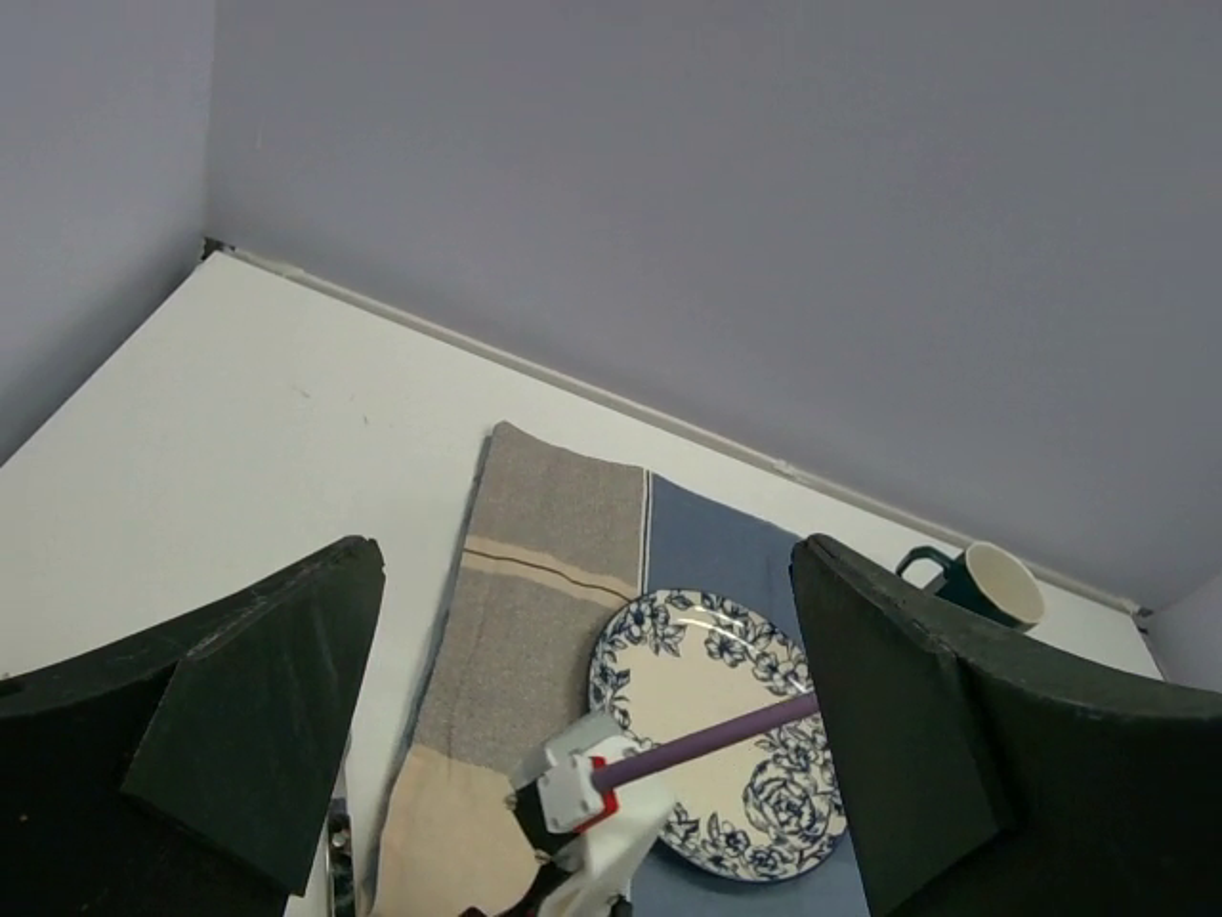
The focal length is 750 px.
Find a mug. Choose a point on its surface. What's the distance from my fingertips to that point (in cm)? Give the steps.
Where the fingertips would meet: at (587, 551), depth ≈ 14.9 cm
Mug: at (986, 581), depth ≈ 63.3 cm
Ahead = object depth − fingertip depth = 63.3 − 14.9 = 48.4 cm
Right of the fingertips ≈ 32.1 cm
Down from the fingertips ≈ 7.9 cm
Straight-line distance = √(ahead² + right² + down²) = √(48.4² + 32.1² + 7.9²) = 58.6 cm
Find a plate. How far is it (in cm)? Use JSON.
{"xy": [684, 660], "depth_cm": 56.5}
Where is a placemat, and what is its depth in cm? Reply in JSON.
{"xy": [575, 533], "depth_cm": 60.2}
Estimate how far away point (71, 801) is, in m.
0.067
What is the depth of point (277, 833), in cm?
10.6
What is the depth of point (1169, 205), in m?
0.604
